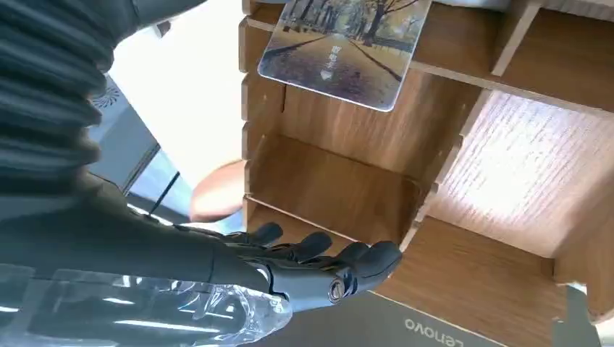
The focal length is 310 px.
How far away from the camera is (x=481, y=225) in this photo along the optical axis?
0.704 feet

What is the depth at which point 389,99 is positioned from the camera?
12.5 centimetres

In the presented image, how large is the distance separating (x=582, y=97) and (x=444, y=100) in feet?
0.192

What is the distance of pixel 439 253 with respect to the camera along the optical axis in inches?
8.37

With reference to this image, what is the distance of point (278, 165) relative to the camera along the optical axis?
218 mm

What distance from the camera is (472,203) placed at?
206 mm

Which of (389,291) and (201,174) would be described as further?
(201,174)

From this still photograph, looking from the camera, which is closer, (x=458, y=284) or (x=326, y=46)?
(x=326, y=46)

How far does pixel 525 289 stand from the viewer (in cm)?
19.9

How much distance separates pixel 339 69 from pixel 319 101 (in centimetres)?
6.4

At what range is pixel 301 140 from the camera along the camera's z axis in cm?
22.7

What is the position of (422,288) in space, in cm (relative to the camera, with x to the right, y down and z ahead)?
(7.3, 7.2, 19.9)

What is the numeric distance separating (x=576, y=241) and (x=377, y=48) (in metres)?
0.169

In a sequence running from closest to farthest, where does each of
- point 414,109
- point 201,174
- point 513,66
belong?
1. point 513,66
2. point 414,109
3. point 201,174

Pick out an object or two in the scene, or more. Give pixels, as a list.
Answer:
- wooden divider box (464, 181)

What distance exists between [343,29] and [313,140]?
0.095 m

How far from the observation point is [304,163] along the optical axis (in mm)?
217

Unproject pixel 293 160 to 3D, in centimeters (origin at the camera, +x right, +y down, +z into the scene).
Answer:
(-1.0, -1.1, 21.9)
